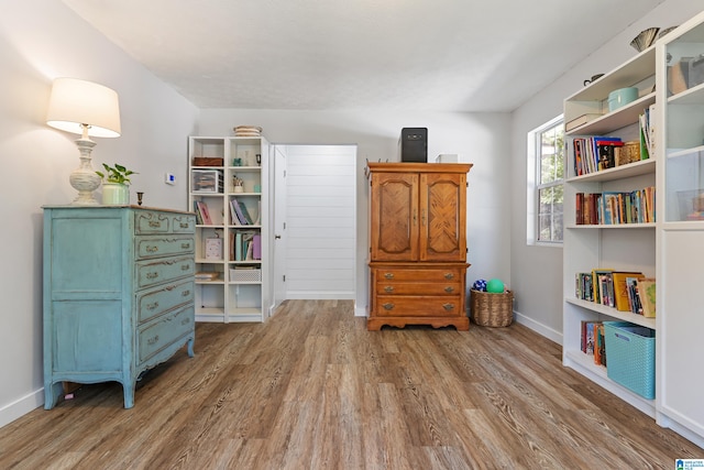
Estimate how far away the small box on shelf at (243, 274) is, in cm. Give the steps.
Edges: (229, 274), (261, 274)
Actual size ≈ 34.8 cm
Size in the image = 261 − 229 = 32 px
Focal length ≈ 330 px
Depth = focal length × actual size / size in the image = 330 × 34.8 / 32 = 358.9 cm
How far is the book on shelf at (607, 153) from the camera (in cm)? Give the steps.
Edges: (603, 137), (603, 169)
Actual size ≈ 20.8 cm
Size in the image = 169 − 137 = 32 px
Depth = focal length × actual size / size in the image = 330 × 20.8 / 32 = 214.5 cm
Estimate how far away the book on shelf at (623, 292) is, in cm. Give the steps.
Edges: (627, 271), (627, 311)
Actual size ≈ 24.1 cm
Size in the image = 311 − 271 = 40 px
Depth = focal length × actual size / size in the image = 330 × 24.1 / 40 = 198.8 cm
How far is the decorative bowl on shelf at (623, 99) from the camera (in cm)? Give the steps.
Edges: (607, 103), (638, 90)
Actual size ≈ 19.7 cm
Size in the image = √((638 − 607)² + (103 − 90)²) = 34 px
Depth = focal length × actual size / size in the image = 330 × 19.7 / 34 = 191.2 cm
